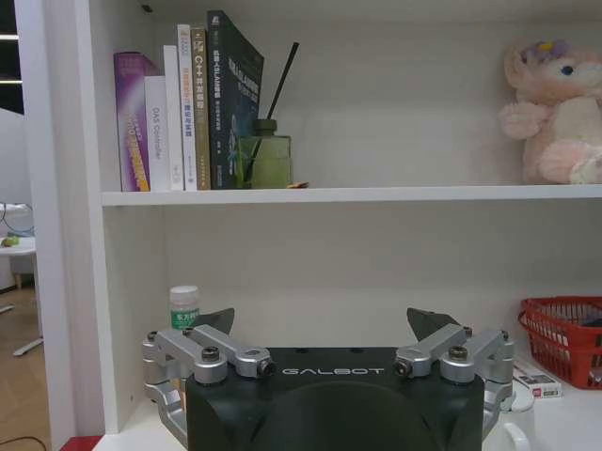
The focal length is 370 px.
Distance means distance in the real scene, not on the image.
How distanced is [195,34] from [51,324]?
2.047ft

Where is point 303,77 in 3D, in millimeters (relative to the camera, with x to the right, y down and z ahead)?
(1, -293, 708)

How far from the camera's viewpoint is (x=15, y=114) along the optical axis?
12.538ft

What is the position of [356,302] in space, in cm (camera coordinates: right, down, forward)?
(10.8, 14.5, 75.2)

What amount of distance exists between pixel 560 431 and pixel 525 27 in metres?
0.703

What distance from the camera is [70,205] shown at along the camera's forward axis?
2.380 ft

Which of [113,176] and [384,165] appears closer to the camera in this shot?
[113,176]

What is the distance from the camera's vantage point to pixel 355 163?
727 mm

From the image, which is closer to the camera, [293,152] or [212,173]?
[212,173]

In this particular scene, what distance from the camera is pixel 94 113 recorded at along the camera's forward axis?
1.566 ft

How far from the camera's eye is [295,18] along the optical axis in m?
0.677

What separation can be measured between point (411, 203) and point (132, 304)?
1.616ft

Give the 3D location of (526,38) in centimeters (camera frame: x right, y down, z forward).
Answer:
(43.1, -37.1, 71.1)

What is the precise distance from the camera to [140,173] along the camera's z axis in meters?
0.544

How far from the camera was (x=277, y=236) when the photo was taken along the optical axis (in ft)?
2.413

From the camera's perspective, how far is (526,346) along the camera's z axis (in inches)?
29.83

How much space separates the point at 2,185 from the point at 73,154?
415.1cm

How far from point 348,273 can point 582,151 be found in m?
0.433

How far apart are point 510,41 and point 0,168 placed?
4755 mm

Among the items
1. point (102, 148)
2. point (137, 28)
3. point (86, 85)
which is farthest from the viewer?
point (137, 28)

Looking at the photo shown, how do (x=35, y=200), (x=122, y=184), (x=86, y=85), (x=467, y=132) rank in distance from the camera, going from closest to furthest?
(x=86, y=85), (x=122, y=184), (x=35, y=200), (x=467, y=132)

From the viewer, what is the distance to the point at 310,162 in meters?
0.725
